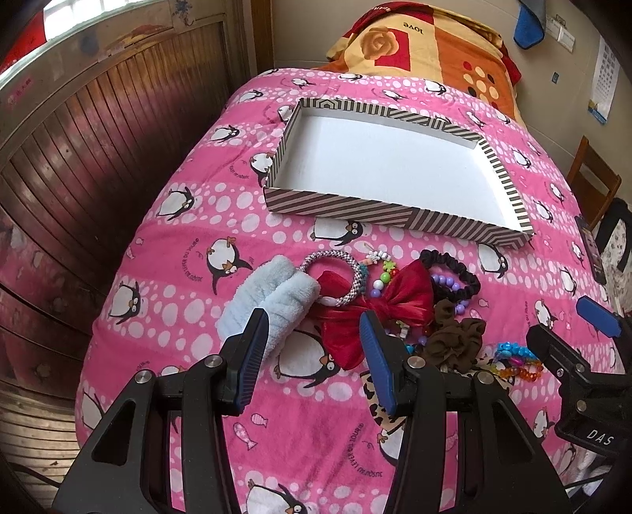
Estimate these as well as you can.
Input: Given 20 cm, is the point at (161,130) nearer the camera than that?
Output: no
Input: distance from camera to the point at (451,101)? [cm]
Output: 38.7 cm
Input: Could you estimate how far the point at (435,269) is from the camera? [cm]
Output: 22.5 cm
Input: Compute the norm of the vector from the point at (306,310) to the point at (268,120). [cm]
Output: 31.1 cm
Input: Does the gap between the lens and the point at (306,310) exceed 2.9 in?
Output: yes
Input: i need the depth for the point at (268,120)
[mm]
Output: 339 mm
